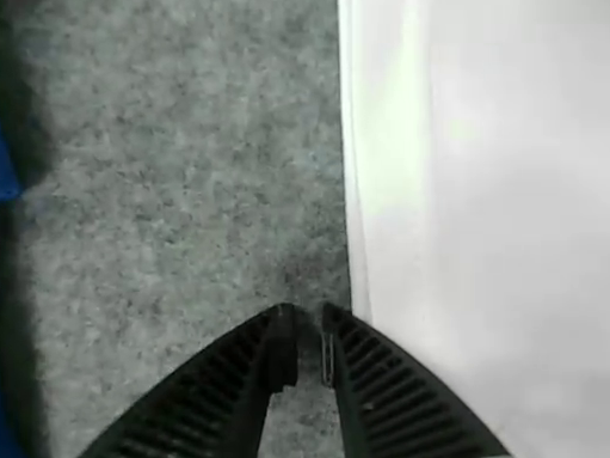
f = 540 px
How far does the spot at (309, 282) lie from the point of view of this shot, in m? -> 0.12 m, roughly.
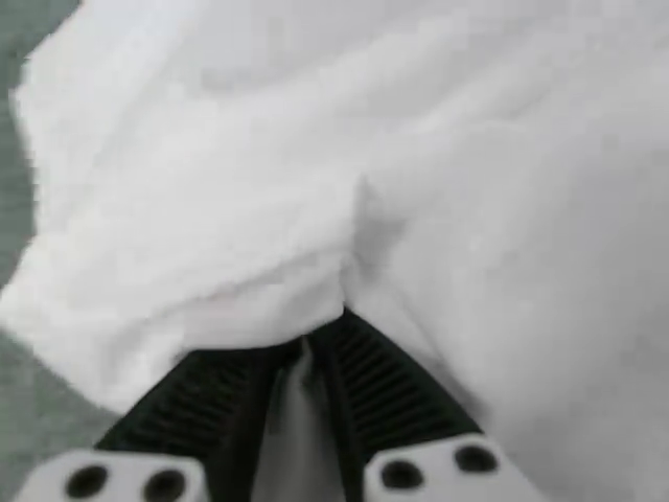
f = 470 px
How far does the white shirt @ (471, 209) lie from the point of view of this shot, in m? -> 0.13 m, roughly.
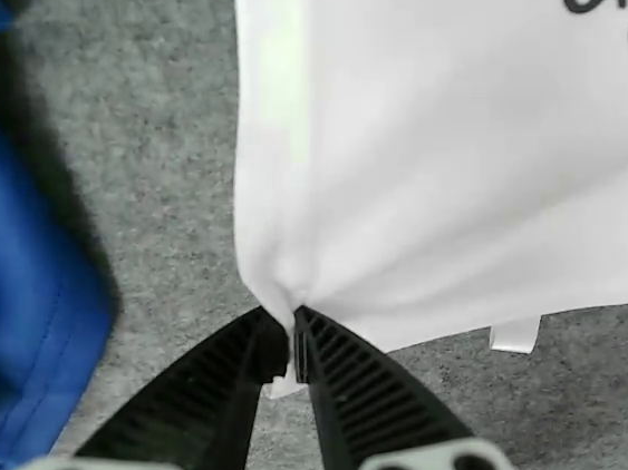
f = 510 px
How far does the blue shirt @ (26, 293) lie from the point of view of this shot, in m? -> 0.13 m, roughly.
